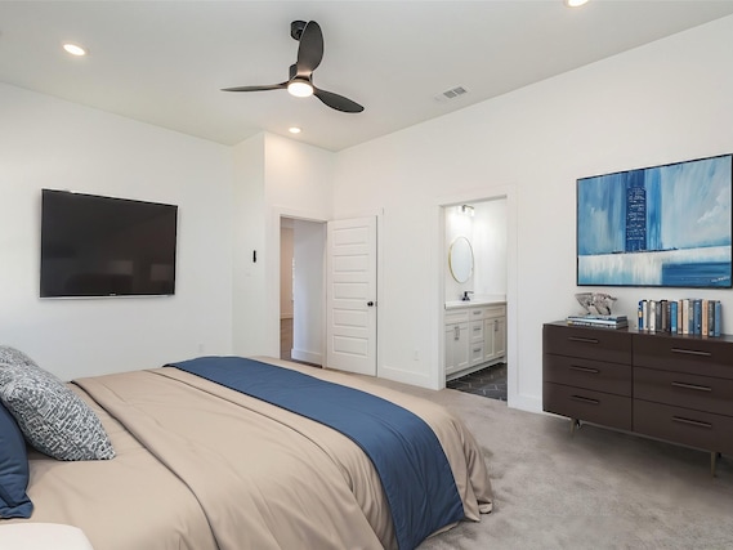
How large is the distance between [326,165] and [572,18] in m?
3.27

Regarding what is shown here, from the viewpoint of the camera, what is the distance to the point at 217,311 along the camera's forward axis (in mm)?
4959

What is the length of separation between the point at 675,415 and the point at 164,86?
15.4 ft

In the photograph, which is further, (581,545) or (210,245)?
(210,245)

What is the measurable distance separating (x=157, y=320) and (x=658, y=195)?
4910 millimetres

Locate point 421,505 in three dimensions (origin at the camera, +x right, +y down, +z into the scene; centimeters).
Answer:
(23, 96, 165)

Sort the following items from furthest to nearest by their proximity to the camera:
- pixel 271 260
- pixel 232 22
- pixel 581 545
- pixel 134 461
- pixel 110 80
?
pixel 271 260 → pixel 110 80 → pixel 232 22 → pixel 581 545 → pixel 134 461

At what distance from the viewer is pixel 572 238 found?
338 cm

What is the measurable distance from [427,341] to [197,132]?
3.64m

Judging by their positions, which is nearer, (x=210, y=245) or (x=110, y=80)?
(x=110, y=80)

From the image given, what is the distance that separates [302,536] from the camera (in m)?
1.25

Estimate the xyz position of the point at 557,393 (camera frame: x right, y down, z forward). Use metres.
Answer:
(1.44, 0.90, 3.01)

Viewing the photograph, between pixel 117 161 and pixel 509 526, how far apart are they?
472 cm

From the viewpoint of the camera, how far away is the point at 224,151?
16.7 ft

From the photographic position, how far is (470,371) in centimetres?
508

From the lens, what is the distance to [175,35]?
282cm

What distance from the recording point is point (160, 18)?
2637 mm

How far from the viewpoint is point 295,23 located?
2655 millimetres

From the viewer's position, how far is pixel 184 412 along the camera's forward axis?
175 cm

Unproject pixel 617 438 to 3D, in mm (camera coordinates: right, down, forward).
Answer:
(1895, 1236, 3004)

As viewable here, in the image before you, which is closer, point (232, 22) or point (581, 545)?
point (581, 545)

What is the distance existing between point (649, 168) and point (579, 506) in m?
2.43

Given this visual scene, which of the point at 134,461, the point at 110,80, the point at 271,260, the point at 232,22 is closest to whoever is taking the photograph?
the point at 134,461
